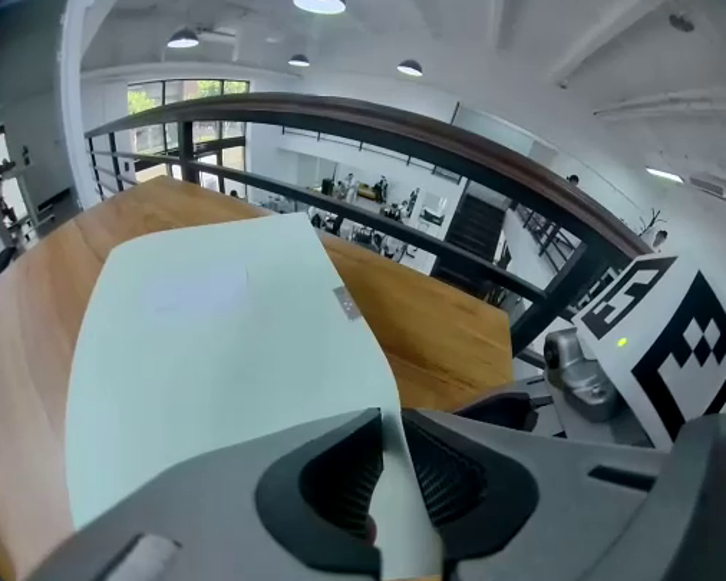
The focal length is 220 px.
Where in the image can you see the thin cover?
(208, 360)

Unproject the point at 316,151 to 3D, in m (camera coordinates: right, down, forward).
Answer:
(-1.495, -4.248, 6.037)

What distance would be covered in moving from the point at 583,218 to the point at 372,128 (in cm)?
42.6

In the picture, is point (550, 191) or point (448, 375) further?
point (550, 191)

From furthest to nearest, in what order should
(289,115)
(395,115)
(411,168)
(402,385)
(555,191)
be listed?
(411,168) → (289,115) → (395,115) → (555,191) → (402,385)

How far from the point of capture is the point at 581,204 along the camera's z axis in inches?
10.18

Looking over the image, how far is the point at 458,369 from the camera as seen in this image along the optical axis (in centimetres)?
23.3

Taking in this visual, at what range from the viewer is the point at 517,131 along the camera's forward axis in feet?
13.125

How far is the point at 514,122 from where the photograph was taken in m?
3.889

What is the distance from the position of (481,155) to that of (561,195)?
0.161 meters

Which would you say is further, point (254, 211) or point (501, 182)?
point (254, 211)

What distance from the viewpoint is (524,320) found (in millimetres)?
455

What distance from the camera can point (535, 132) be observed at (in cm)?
374.8

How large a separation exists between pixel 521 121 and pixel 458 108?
5.348ft

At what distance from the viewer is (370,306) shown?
289mm

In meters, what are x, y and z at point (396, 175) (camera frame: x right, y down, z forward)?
(0.862, -3.156, 5.508)

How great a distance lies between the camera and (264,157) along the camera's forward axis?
6.093 meters

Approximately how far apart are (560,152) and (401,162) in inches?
168.71
